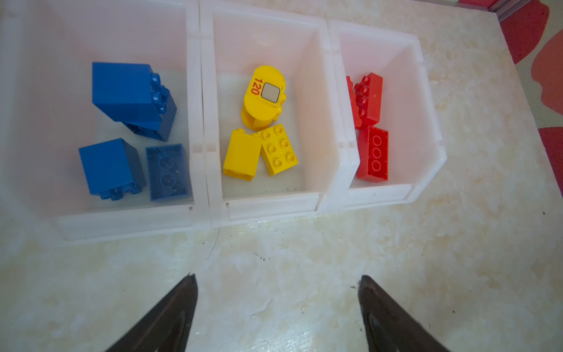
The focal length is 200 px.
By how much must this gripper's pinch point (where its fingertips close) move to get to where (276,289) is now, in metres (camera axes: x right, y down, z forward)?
(0.000, 0.069, 0.121)

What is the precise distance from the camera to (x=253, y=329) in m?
0.202

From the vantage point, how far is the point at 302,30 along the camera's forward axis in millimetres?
197

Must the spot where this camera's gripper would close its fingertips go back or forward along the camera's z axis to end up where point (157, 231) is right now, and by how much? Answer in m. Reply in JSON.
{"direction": "forward", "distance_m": 0.074}

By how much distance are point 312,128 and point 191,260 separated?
0.593 ft

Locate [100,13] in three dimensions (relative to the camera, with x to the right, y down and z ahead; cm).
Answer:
(-14.3, -11.9, 15.8)

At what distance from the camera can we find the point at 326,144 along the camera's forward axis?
19.3 cm

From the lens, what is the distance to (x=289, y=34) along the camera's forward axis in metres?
0.199

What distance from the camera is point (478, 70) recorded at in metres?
0.382

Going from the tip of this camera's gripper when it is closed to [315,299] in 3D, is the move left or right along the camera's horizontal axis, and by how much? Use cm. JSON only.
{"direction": "right", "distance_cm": 4.3}

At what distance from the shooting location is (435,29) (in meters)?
0.371

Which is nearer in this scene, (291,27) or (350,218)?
(291,27)

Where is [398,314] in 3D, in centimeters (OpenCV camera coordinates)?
(4.1, 4.6, 6.8)

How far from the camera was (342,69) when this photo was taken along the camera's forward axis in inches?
7.58

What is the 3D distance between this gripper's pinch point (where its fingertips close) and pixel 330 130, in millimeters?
135

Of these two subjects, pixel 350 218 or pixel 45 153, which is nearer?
pixel 45 153

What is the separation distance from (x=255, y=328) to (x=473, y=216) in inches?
14.05

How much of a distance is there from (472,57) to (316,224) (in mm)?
452

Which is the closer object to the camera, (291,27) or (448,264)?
(291,27)

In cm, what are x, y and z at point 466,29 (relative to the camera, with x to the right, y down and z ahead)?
(38.0, -26.8, 39.6)

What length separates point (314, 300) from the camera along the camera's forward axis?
223 millimetres

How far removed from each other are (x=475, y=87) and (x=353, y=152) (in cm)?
38.3

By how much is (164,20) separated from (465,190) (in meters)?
0.449

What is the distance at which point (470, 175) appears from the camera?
32.4 centimetres

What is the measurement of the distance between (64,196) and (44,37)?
11.1 centimetres

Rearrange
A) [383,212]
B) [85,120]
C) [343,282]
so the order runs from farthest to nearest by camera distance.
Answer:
1. [383,212]
2. [343,282]
3. [85,120]

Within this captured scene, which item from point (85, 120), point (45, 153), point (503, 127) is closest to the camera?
point (45, 153)
